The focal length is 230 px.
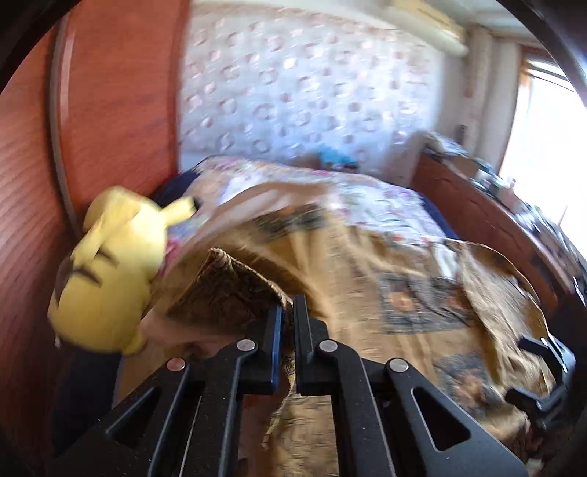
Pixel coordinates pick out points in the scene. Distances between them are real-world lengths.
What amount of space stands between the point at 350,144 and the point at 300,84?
2.218 feet

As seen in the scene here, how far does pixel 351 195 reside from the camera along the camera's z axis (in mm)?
1095

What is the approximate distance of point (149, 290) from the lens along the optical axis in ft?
1.34

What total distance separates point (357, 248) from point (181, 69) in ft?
3.55

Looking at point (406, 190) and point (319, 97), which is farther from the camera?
point (319, 97)

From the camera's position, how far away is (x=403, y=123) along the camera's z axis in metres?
1.61

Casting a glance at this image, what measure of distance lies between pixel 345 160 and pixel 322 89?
2.093 feet

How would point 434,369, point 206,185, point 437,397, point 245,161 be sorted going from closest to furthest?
point 437,397 → point 434,369 → point 206,185 → point 245,161

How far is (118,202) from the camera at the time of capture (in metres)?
0.34

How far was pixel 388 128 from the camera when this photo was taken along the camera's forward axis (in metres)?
1.65

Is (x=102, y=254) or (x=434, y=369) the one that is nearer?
(x=434, y=369)

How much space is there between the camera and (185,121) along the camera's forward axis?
1.55 metres

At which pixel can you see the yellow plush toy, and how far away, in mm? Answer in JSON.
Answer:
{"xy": [106, 272], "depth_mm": 297}

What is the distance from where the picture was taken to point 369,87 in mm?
1449

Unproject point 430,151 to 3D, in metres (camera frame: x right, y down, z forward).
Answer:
(1.340, -0.889, 1.684)

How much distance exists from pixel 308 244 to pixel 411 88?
2.12 m

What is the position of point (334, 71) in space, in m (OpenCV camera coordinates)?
(0.373, -1.397, 1.382)

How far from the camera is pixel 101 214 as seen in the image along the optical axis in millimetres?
315
